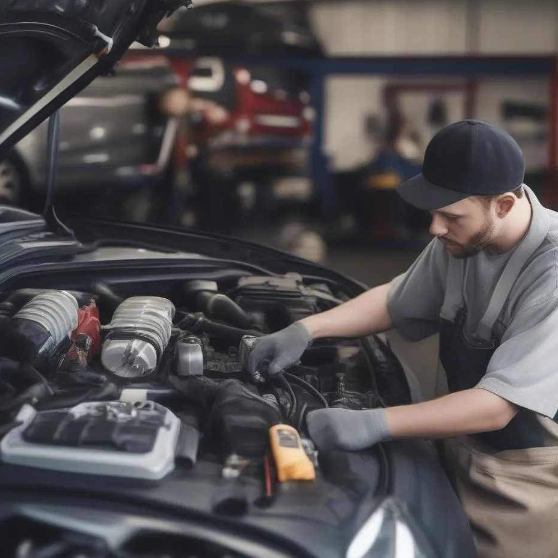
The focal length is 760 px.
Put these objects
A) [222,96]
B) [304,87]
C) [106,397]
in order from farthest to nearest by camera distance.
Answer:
[304,87] → [222,96] → [106,397]

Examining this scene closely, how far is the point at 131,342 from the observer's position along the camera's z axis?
145 cm

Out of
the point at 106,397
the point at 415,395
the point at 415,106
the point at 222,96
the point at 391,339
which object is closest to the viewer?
the point at 106,397

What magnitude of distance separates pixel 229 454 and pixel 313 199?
6889 millimetres

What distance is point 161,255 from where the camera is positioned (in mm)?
2099

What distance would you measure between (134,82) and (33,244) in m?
3.82

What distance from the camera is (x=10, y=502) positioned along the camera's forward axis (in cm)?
100

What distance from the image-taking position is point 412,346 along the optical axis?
13.5ft

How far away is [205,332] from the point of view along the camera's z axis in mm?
1761

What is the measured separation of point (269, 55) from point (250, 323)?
6.47 metres

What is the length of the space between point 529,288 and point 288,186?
618 centimetres

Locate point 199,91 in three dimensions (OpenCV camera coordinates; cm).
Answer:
(-65, -154, 623)

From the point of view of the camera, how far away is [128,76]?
5.45 m

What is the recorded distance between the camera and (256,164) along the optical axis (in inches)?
276

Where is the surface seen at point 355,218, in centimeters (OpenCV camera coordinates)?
(83, -66, 835)

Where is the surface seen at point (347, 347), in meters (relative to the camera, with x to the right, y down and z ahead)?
(0.17, 0.17, 1.93)

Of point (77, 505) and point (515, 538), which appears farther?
point (515, 538)

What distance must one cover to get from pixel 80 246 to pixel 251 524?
1.22m

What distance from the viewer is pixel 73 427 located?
111cm

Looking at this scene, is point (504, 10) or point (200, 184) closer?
point (200, 184)

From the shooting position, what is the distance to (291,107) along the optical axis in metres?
7.20

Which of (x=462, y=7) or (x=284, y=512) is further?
(x=462, y=7)

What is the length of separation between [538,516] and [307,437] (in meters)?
0.47
